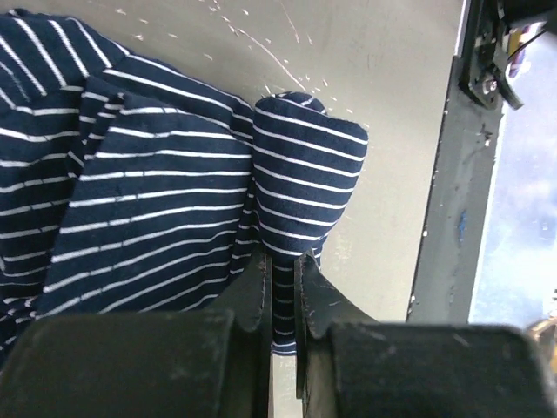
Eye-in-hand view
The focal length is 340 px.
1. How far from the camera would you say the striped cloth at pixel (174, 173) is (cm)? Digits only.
11
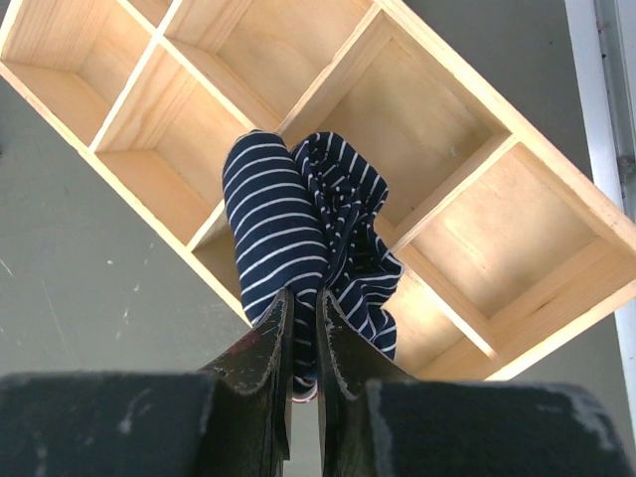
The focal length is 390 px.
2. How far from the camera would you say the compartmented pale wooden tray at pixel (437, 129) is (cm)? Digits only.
20
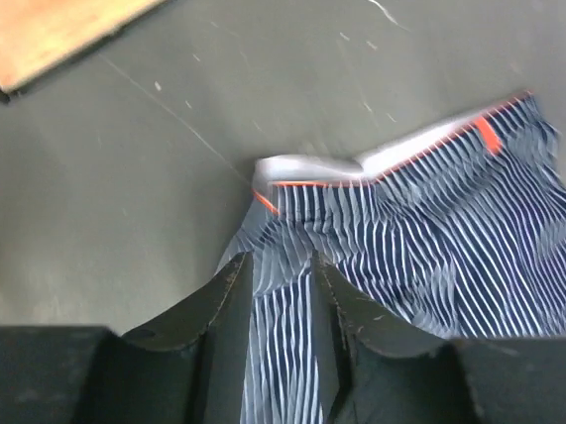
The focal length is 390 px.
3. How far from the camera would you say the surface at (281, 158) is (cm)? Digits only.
26
